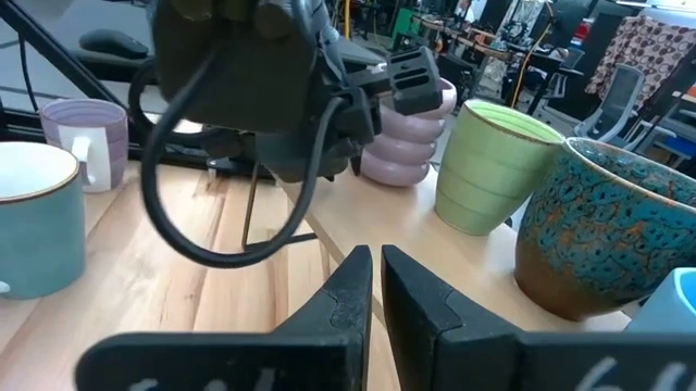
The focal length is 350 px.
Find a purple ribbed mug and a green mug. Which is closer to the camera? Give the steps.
Purple ribbed mug: pixel (83, 123), depth ~ 42.1 cm
Green mug: pixel (504, 147), depth ~ 26.5 cm
Depths: 26.5 < 42.1
Closer: green mug
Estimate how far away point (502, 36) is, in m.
3.790
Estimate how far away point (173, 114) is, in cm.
13.5
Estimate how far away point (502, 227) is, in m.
0.346
